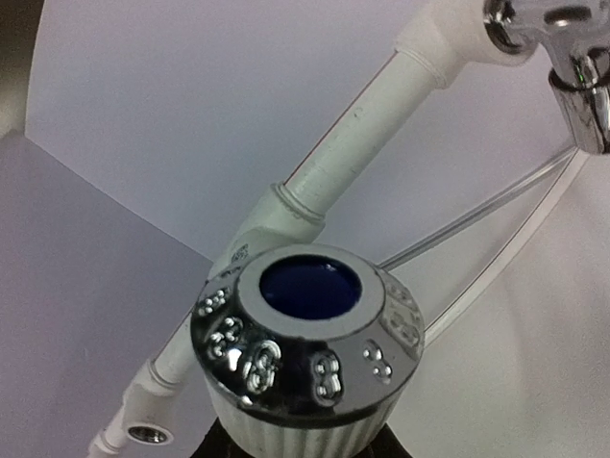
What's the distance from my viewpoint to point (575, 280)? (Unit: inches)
Point (575, 280) sits about 13.4 in away.
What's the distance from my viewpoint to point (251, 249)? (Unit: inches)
Point (251, 249) sits about 5.5 in away.
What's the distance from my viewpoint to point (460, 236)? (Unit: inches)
Point (460, 236) sits about 23.2 in away.
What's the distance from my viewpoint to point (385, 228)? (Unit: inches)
Point (385, 228) sits about 27.3 in away.
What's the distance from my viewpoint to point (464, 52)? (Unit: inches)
Point (464, 52) sits about 4.4 in away.
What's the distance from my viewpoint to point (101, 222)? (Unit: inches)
Point (101, 222) sits about 28.8 in away.
